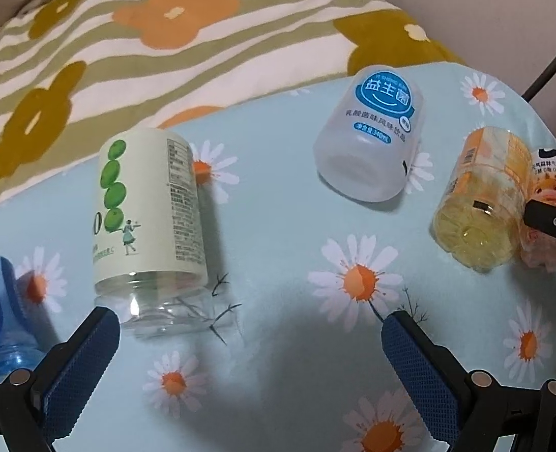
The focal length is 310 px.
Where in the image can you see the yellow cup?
[484, 200]

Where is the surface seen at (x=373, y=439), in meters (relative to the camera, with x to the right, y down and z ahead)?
(0.061, 0.129, 0.153)

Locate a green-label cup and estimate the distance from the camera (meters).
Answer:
(150,226), 0.137 meters

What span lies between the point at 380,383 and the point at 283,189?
5.55 inches

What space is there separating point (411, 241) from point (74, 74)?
634mm

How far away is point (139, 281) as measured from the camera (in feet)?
0.42

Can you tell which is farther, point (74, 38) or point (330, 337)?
point (74, 38)

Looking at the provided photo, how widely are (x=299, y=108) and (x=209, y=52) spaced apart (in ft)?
1.27

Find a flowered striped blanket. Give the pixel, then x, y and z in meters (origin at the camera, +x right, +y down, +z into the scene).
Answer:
(133, 43), at (-0.288, -0.375, 0.510)

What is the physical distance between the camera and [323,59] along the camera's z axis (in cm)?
38.7

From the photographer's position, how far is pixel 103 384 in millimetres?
159

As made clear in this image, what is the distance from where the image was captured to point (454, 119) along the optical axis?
0.797 ft

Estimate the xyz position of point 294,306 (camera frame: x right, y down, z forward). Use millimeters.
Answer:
(10, 48, 183)

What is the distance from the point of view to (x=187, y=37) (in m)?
0.54

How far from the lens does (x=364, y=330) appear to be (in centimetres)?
17.9

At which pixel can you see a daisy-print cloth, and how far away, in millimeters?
(280, 358), 172 millimeters

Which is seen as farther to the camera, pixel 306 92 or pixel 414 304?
pixel 306 92

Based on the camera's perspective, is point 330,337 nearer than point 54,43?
Yes

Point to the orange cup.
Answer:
[552, 195]

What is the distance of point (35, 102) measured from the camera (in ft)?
1.57

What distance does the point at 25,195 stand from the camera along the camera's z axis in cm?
20.6

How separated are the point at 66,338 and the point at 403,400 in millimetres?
224
